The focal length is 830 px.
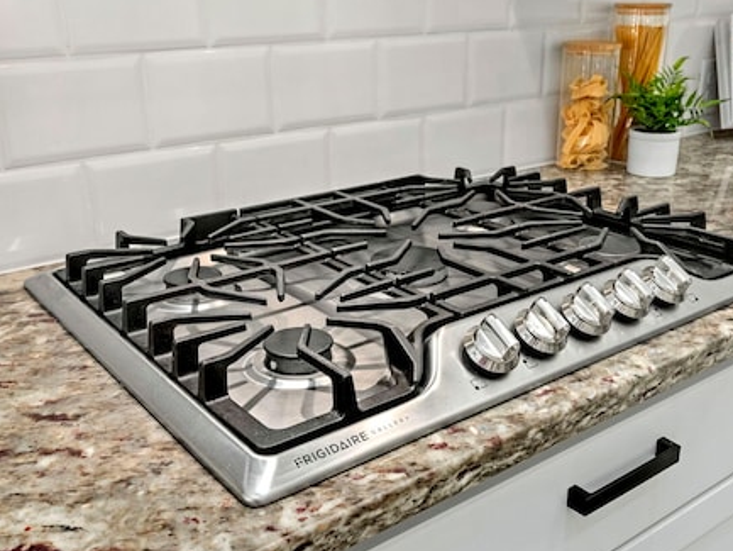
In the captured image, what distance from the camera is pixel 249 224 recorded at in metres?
1.12

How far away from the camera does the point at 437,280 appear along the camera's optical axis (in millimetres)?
935

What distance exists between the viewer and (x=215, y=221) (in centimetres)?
112

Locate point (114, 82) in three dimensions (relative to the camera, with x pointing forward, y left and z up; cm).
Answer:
(110, 33, 25)

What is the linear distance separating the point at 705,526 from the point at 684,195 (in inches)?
24.5

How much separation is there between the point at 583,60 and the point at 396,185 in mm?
482

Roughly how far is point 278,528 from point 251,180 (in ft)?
2.49

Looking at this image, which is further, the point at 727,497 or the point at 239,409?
the point at 727,497

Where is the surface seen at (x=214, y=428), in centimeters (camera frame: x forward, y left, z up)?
(66, 12, -12)

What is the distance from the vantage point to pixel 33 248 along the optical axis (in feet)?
3.62

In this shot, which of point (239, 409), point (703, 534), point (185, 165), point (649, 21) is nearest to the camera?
point (239, 409)

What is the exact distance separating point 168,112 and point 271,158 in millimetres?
177

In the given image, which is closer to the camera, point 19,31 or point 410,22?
point 19,31

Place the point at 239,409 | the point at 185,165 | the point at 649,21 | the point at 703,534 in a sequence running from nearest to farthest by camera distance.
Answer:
the point at 239,409
the point at 703,534
the point at 185,165
the point at 649,21

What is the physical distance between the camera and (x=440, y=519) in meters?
0.69

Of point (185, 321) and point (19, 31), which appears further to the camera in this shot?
point (19, 31)

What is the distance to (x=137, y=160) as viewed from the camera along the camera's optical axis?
1.15 metres

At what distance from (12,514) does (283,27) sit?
0.83 metres

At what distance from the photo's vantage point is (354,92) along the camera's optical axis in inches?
51.9

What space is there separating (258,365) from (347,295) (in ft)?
0.42

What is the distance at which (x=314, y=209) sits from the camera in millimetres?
1168

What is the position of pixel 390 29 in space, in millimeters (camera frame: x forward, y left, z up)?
(1321, -38, 390)

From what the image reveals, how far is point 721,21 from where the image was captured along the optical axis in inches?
71.8
